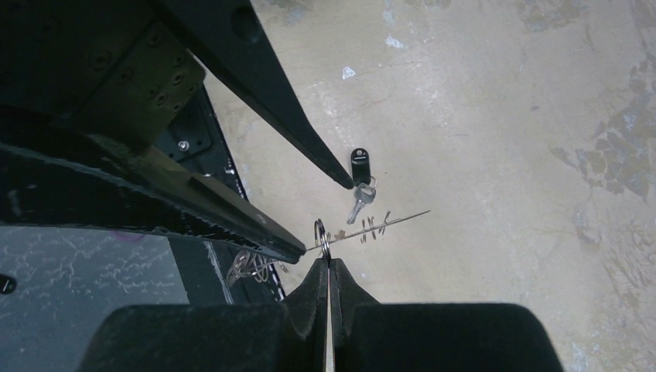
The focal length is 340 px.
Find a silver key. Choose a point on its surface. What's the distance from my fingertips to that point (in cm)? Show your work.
Where the fingertips would meet: pixel (329, 250), depth: about 14.8 cm
Silver key: pixel (365, 191), depth: about 41.2 cm
Ahead = object depth - fingertip depth = 41.2 - 14.8 = 26.4 cm
Right of the fingertips: about 4.0 cm
Down from the fingertips: about -2.5 cm
Total distance = sqrt(ahead^2 + right^2 + down^2) = sqrt(26.4^2 + 4.0^2 + (-2.5)^2) = 26.8 cm
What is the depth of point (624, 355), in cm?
37.2
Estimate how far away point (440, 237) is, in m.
0.400
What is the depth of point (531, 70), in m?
0.411
